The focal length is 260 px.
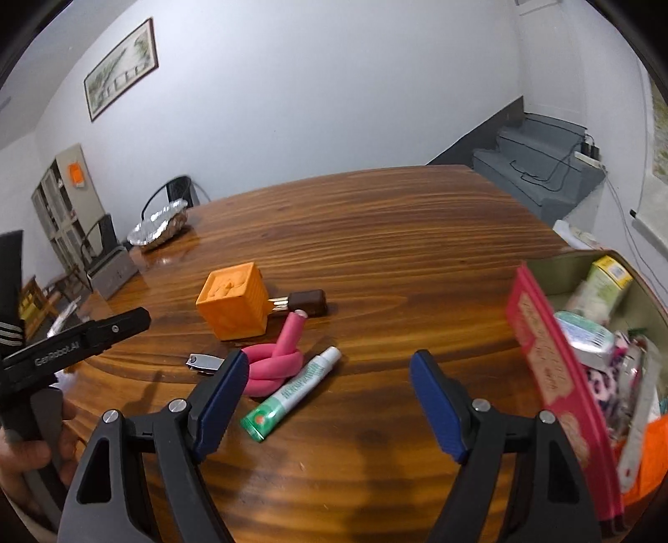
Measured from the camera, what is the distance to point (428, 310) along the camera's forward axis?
231mm

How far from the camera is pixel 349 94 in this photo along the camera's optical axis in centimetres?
135.7

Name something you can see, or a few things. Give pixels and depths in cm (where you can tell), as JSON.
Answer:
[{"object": "red box", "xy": [555, 376]}, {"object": "orange cube", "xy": [234, 305], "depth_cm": 22.3}, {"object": "brown key fob", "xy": [307, 302], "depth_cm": 24.5}, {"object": "desk", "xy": [397, 234], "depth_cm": 35.0}, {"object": "open tin", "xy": [626, 267]}, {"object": "pink foam roller", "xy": [276, 359], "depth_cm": 19.1}]

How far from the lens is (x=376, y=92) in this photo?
132.3cm

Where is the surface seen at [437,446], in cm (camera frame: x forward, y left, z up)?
(13.5, -7.3, -10.7)

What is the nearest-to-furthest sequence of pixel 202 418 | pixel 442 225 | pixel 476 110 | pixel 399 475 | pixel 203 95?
pixel 202 418, pixel 399 475, pixel 442 225, pixel 476 110, pixel 203 95

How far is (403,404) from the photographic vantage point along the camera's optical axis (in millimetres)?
166

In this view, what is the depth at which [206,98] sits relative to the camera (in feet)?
4.599

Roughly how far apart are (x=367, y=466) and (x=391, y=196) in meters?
0.447

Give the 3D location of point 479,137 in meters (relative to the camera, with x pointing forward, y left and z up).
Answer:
(1.377, -1.082, 1.058)

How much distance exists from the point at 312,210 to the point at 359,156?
1419mm

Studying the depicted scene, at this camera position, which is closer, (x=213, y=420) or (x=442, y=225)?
(x=213, y=420)

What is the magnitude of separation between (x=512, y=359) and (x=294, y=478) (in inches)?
7.54

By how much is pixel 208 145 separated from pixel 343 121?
107.0cm

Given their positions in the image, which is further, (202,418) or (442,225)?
(442,225)

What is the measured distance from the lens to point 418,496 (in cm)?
11.1

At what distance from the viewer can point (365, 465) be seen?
0.136 m

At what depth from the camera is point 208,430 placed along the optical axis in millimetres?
66
